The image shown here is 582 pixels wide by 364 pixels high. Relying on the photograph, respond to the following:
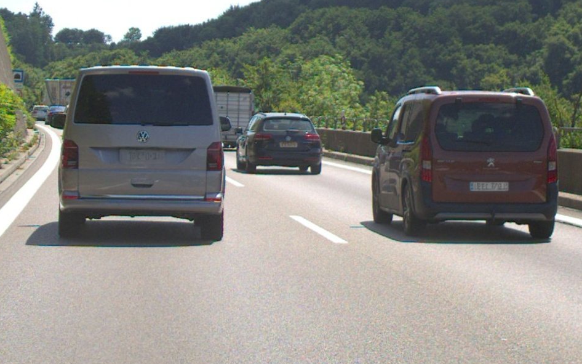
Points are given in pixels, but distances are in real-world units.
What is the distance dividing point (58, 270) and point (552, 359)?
22.7ft

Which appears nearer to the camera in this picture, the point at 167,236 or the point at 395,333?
the point at 395,333

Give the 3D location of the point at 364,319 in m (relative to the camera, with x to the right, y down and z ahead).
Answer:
(0.53, 0.98, 15.18)

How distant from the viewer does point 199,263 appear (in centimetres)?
2016

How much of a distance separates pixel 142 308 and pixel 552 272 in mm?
5702

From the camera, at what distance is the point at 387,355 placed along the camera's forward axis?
12.9m

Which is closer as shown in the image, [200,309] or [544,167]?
[200,309]

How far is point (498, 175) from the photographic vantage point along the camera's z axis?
2462cm

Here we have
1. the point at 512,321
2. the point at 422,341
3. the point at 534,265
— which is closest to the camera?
the point at 422,341

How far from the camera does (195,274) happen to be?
1890cm

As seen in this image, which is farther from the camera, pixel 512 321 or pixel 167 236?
pixel 167 236

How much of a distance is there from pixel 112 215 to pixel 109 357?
10.1m

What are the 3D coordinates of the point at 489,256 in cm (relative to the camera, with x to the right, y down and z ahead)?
(207, 77, 2211)

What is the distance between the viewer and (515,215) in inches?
968

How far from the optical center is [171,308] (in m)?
15.7

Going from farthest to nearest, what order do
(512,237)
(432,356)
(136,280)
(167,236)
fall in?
(512,237) > (167,236) > (136,280) > (432,356)

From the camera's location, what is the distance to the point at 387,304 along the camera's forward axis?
53.4 ft

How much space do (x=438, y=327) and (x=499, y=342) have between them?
0.97m

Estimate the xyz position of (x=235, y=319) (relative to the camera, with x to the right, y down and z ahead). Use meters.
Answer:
(-0.39, 0.97, 15.00)

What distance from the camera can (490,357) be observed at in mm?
13026

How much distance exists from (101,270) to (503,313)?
15.1 ft

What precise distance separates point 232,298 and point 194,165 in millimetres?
6018

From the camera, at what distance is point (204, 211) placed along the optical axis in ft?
73.8
